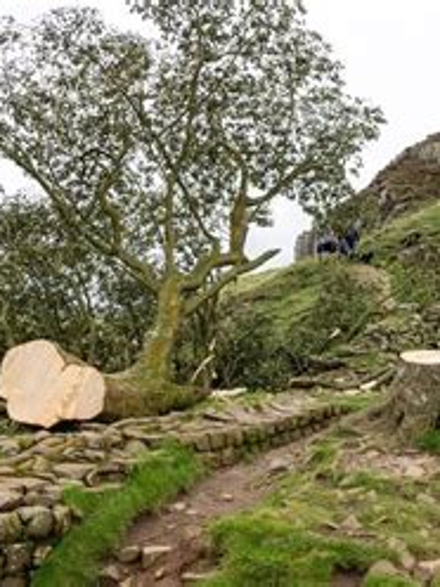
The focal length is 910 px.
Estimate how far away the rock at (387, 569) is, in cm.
791.8
